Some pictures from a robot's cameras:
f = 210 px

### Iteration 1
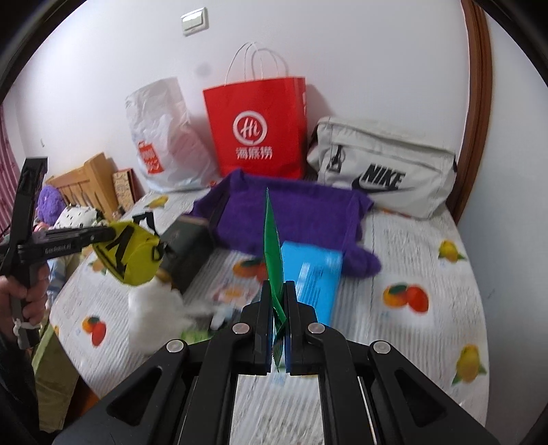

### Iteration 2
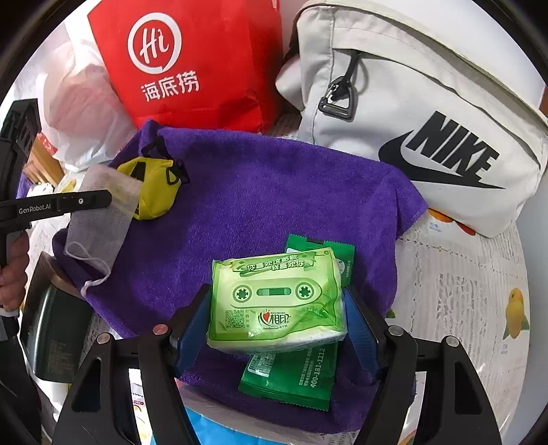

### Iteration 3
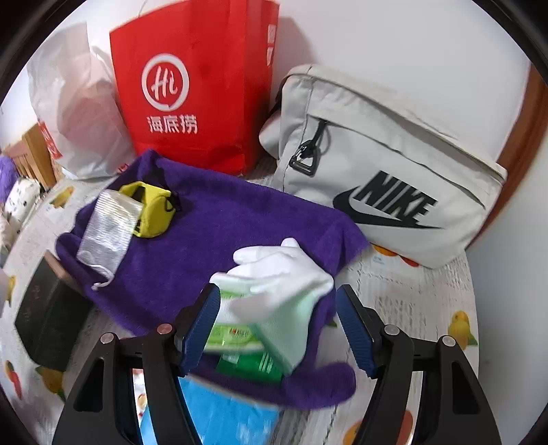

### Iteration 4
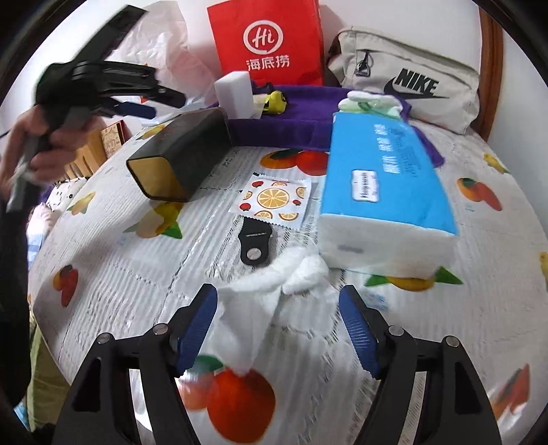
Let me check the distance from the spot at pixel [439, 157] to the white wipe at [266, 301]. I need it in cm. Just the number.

27.1

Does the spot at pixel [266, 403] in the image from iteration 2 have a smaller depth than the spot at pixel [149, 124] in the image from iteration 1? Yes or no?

yes

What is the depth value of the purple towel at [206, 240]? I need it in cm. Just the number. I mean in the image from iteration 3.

23.8

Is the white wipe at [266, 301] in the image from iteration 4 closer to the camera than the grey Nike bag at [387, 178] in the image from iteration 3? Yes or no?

yes

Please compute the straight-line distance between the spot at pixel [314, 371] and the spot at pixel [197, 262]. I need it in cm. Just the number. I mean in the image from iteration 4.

11.9

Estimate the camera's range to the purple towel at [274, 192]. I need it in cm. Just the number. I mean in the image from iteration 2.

19.6

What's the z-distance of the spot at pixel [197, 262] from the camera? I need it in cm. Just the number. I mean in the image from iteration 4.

16.1

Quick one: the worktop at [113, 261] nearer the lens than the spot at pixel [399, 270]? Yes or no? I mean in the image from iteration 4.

no

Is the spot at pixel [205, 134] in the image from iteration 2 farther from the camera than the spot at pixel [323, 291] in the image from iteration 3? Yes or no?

yes

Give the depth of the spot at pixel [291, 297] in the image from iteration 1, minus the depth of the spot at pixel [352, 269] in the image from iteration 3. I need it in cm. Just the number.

-13.8

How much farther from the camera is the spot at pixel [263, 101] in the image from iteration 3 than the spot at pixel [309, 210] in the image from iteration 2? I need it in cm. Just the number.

8.1

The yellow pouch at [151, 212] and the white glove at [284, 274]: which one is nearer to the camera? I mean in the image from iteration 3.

white glove

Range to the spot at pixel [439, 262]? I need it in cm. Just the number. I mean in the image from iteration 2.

15.4

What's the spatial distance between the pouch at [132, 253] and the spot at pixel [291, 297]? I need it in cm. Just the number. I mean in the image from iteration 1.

19.2

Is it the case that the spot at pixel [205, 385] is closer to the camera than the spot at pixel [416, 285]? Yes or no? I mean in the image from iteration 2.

yes

